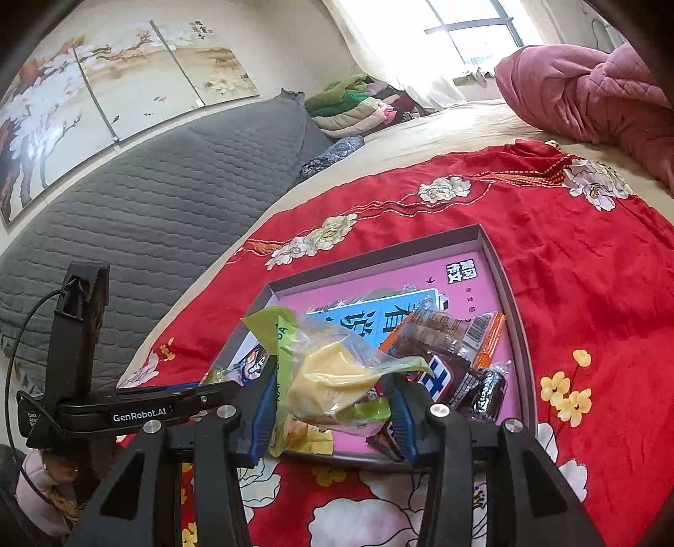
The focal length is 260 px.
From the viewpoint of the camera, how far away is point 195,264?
760mm

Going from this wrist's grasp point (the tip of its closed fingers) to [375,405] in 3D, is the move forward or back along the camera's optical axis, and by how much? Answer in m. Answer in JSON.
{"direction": "back", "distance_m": 0.032}

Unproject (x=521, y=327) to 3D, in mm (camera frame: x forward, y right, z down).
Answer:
(129, 116, 20)

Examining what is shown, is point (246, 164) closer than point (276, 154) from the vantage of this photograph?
Yes

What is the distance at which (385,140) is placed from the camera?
107.8 centimetres

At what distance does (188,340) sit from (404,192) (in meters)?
0.466

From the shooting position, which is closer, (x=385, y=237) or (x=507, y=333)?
(x=507, y=333)

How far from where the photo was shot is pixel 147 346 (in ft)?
1.651

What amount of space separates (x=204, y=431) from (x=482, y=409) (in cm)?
13.1

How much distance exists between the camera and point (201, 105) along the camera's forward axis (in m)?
1.025

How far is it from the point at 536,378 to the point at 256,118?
154.6 centimetres

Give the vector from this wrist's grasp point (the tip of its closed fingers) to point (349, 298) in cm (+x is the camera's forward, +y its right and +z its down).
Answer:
(17.0, 1.6, -3.1)

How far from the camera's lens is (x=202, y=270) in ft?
2.542

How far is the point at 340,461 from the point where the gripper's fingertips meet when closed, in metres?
0.063

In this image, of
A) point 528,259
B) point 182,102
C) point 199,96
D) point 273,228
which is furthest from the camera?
point 199,96

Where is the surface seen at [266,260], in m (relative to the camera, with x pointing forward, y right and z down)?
(0.534, -0.143, -0.071)

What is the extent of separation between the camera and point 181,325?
451 mm

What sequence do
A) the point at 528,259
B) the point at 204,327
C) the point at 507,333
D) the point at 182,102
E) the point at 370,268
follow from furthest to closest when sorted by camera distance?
the point at 182,102 > the point at 204,327 > the point at 370,268 > the point at 528,259 > the point at 507,333

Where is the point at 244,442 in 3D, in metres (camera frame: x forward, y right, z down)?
(0.065, -0.027, 0.045)

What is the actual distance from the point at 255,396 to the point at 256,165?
1202 mm

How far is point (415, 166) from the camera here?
1.733 feet

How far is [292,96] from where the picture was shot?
4.811 feet

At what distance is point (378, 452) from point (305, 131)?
5.630 feet

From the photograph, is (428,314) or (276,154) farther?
(276,154)

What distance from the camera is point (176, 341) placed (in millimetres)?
400

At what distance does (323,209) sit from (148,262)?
0.547m

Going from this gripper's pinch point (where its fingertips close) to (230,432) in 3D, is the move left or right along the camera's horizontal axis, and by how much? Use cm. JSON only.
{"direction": "left", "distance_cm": 3.4}
